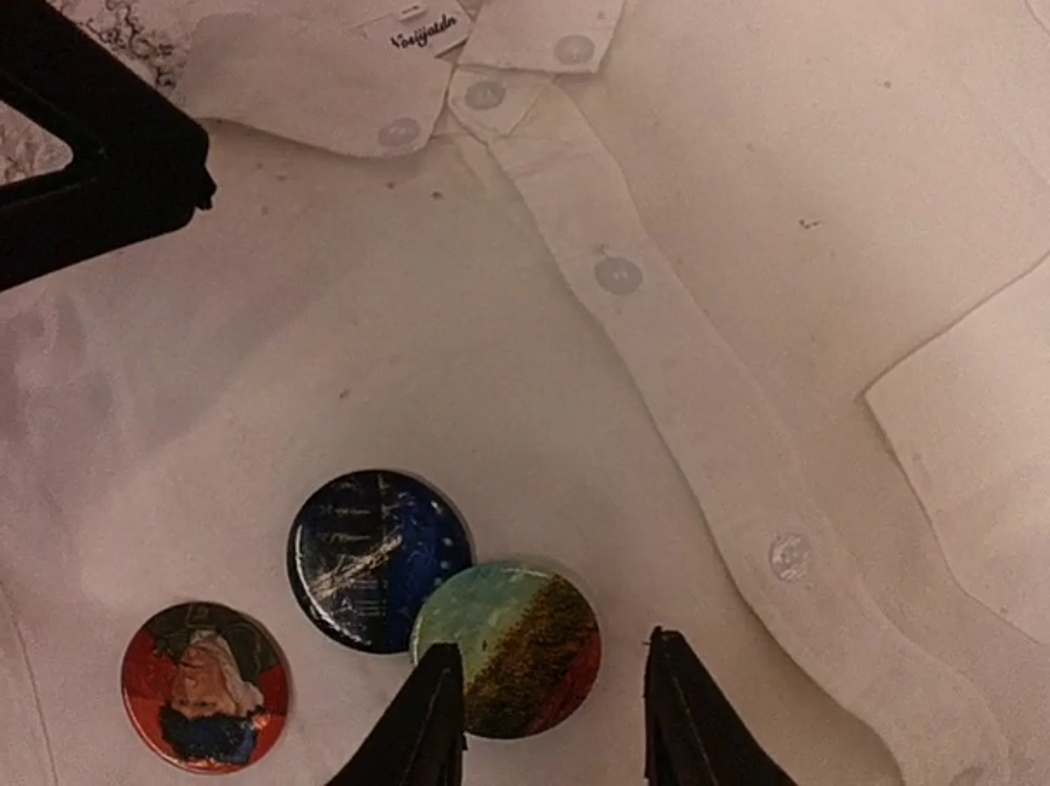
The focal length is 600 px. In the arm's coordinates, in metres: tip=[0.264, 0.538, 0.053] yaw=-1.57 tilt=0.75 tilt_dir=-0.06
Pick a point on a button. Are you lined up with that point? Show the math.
Button: at (205, 681)
Where the gripper would land if it went straight down: (538, 638)
Gap right in the image ≈ -0.082 m
Gap up in the image ≈ -0.017 m
Image right, in the arm's axes = (cos(yaw), sin(yaw)) = (cos(-1.57), sin(-1.57)) = (0.001, -1.000)
Image up, in the arm's axes = (-sin(yaw), cos(yaw)) = (1.000, 0.001)
Move = gap right · image right + gap up · image up = -0.082 · (0.001, -1.000) + (-0.017) · (1.000, 0.001) = (-0.017, 0.082) m
Goal = tip + move = (0.264, 0.538) + (-0.017, 0.082) = (0.247, 0.620) m
Distance to move = √((-0.017)² + 0.082²) = 0.084 m
Lined up (within 0.02 m)? 0.084 ≥ 0.02, so no
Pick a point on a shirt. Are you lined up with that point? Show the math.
Shirt: at (707, 273)
Where the gripper would land if it went straight down: (538, 638)
Gap right in the image ≈ 0.046 m
Gap up in the image ≈ 0.091 m
Image right, in the arm's axes = (cos(yaw), sin(yaw)) = (cos(-1.57), sin(-1.57)) = (0.001, -1.000)
Image up, in the arm's axes = (-sin(yaw), cos(yaw)) = (1.000, 0.001)
Move = gap right · image right + gap up · image up = 0.046 · (0.001, -1.000) + 0.091 · (1.000, 0.001) = (0.091, -0.046) m
Goal = tip + move = (0.264, 0.538) + (0.091, -0.046) = (0.355, 0.492) m
Distance to move = √(0.091² + (-0.046)²) = 0.102 m
Lined up (within 0.02 m)? 0.102 ≥ 0.02, so no
